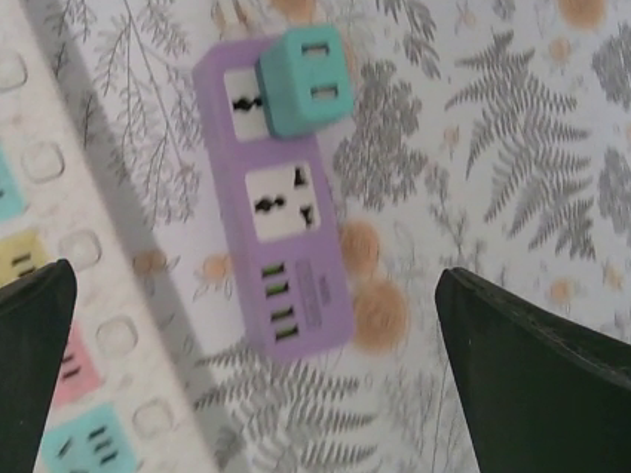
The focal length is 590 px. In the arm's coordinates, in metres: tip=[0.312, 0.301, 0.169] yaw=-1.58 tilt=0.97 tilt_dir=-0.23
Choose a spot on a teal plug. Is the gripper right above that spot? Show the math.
Teal plug: at (303, 76)
Where the gripper would land: (164, 260)
Offset right in the image: about 0.043 m
Offset up in the image: about 0.078 m
Image right, in the arm's axes = (cos(yaw), sin(yaw)) = (cos(-1.58), sin(-1.58)) = (-0.009, -1.000)
Image up, in the arm's axes = (-sin(yaw), cos(yaw)) = (1.000, -0.009)
Move = offset right * image right + offset up * image up = 0.043 * (-0.009, -1.000) + 0.078 * (1.000, -0.009) = (0.078, -0.044) m
Target = tip + move = (0.312, 0.301) + (0.078, -0.044) = (0.390, 0.257) m
Distance to move = sqrt(0.078^2 + (-0.044)^2) = 0.090 m
Lined up (within 0.02 m)? 0.090 >= 0.02, so no
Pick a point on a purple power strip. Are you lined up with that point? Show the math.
Purple power strip: at (281, 280)
Where the gripper would land: (164, 260)
Offset right in the image: about 0.052 m
Offset up in the image: about -0.009 m
Image right, in the arm's axes = (cos(yaw), sin(yaw)) = (cos(-1.58), sin(-1.58)) = (-0.009, -1.000)
Image up, in the arm's axes = (-sin(yaw), cos(yaw)) = (1.000, -0.009)
Move = offset right * image right + offset up * image up = 0.052 * (-0.009, -1.000) + (-0.009) * (1.000, -0.009) = (-0.009, -0.052) m
Target = tip + move = (0.312, 0.301) + (-0.009, -0.052) = (0.303, 0.249) m
Distance to move = sqrt((-0.009)^2 + (-0.052)^2) = 0.053 m
Lined up (within 0.02 m)? 0.053 >= 0.02, so no
